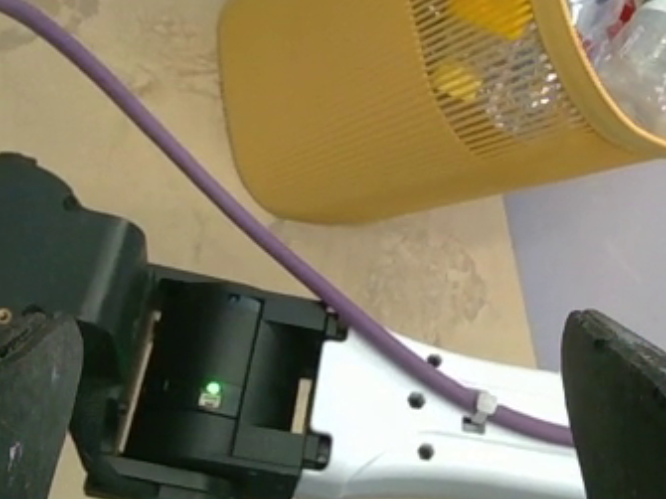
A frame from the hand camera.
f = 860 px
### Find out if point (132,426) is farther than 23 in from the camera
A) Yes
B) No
B) No

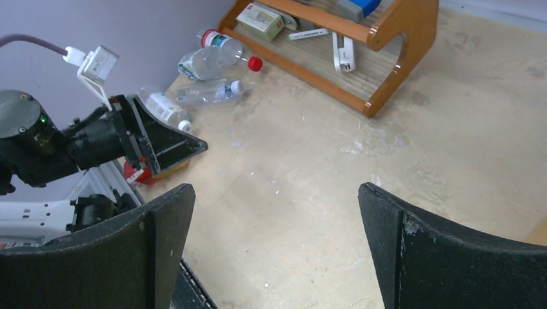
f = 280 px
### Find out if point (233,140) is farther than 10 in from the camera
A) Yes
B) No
A) Yes

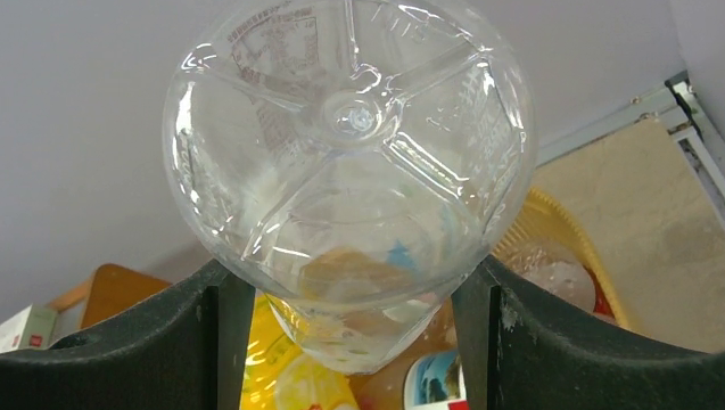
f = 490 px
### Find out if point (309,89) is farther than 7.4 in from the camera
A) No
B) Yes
A) No

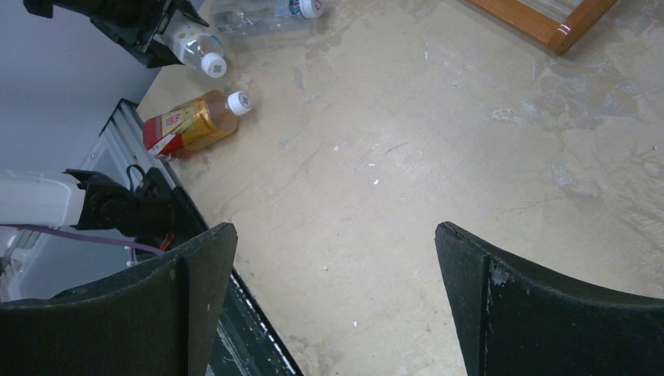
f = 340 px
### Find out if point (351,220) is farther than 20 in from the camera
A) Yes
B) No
B) No

